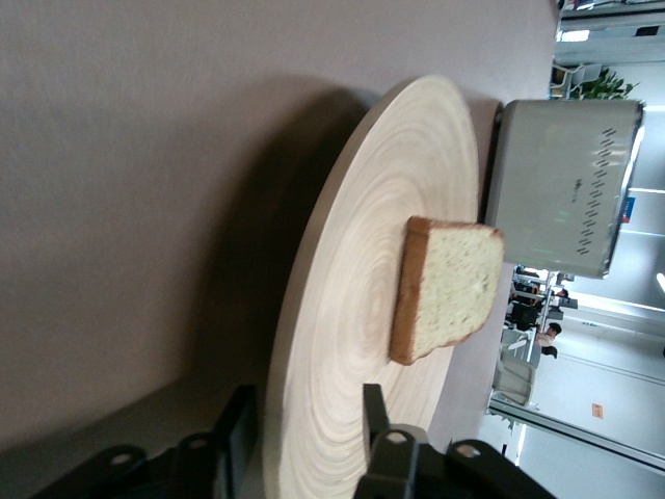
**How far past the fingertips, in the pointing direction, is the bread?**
15.0 cm.

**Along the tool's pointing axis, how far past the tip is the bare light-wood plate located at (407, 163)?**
9.5 cm.

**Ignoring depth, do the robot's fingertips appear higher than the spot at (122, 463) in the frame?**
Yes.

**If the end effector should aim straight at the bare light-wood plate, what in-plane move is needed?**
Right 5.5 cm, up 11.0 cm.

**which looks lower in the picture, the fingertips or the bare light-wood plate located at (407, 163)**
The fingertips.

